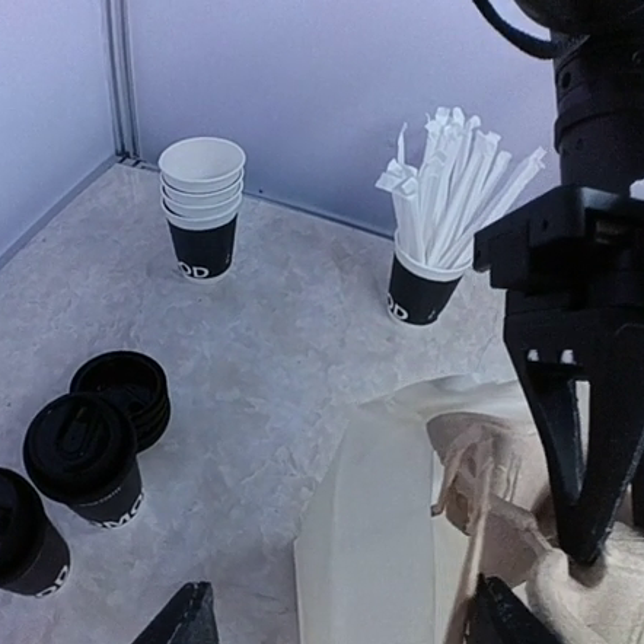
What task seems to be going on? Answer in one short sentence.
A robot seems to be handling a paper bag, perhaps to pack a takeout order.
Compute the distance along the gripper's forward axis from the finger tips to the takeout coffee at (83, 459). No need to be exact.
Estimated 196 millimeters.
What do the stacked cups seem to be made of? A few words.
Paper or cardboard
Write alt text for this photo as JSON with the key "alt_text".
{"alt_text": "Black robot grippers by a paper bag on a pale mottled surface, with stacked cups, black lids, lidded cups and a cup of wrapped straws."}
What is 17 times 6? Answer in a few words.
One hundred and two
